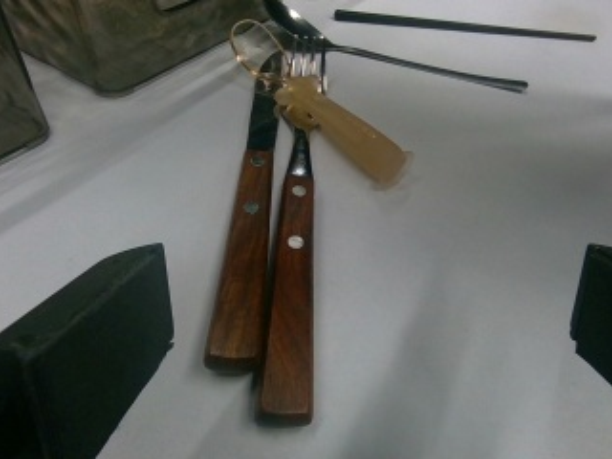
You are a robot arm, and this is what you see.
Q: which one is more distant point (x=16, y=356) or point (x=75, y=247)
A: Point (x=75, y=247) is the farther one.
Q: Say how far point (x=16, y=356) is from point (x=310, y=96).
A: About 18.5 centimetres.
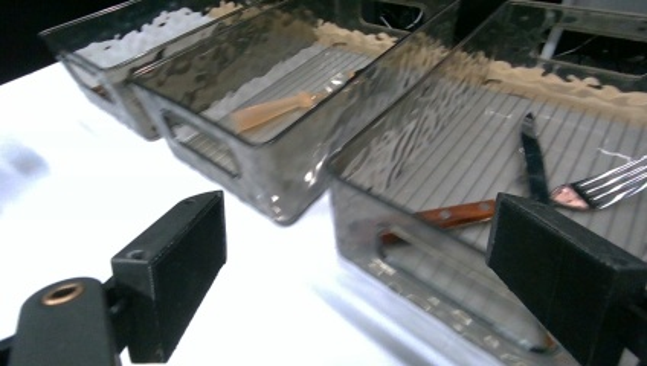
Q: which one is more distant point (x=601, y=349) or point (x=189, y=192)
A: Point (x=189, y=192) is the farther one.
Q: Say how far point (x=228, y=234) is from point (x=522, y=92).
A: About 29.8 centimetres.
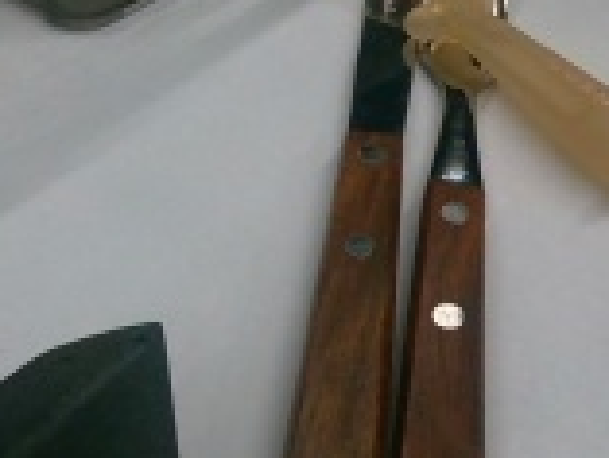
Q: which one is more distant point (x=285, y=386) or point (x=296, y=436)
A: Point (x=285, y=386) is the farther one.
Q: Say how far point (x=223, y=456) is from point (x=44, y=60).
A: About 11.8 centimetres.
